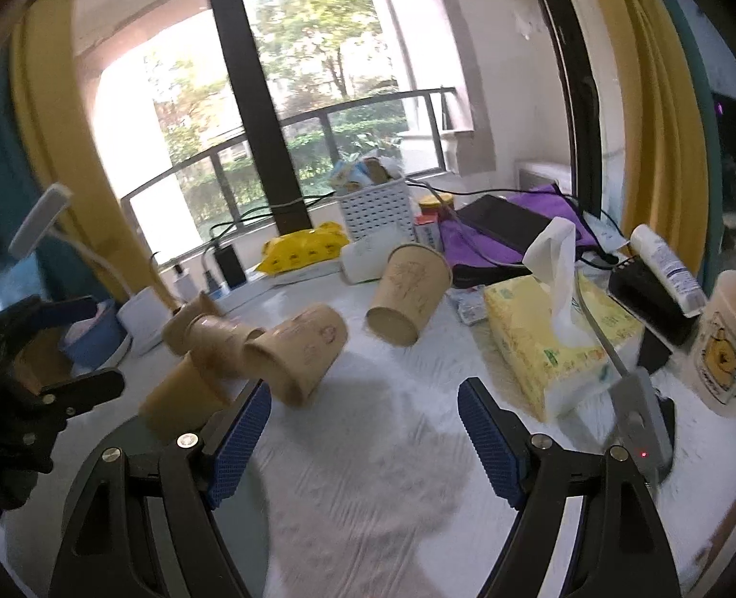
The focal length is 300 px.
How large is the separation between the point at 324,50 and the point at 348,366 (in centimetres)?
215.9

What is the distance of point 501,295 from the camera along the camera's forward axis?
0.737ft

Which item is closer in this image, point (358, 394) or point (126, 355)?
point (358, 394)

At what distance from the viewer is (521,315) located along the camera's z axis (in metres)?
0.195

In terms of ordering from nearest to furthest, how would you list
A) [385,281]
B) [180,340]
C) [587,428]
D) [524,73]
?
[587,428], [385,281], [180,340], [524,73]

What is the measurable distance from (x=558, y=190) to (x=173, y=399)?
552 mm

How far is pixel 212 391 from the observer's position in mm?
228

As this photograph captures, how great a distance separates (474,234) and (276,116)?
39.1 cm

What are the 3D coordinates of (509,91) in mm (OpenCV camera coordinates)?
(1016, -1479, 1548)

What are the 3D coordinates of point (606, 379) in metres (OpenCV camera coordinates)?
(0.163, 0.054, 0.148)

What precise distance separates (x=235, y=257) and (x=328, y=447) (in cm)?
34.4

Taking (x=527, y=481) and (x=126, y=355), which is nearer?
(x=527, y=481)

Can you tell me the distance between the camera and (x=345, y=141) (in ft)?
6.012

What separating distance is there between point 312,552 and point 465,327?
0.234 m

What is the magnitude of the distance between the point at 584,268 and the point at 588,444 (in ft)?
0.697

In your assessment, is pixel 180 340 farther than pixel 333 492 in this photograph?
Yes

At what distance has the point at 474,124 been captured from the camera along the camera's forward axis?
1.679 m

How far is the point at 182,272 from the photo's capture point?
423 millimetres

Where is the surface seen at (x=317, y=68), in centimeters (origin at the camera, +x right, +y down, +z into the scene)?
(-34.1, -157.6, 154.8)

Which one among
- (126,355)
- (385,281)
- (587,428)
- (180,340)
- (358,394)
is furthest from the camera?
(126,355)

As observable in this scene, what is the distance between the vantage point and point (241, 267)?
0.445 meters

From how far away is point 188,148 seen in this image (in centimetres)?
154.5

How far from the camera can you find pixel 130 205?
150.0 centimetres
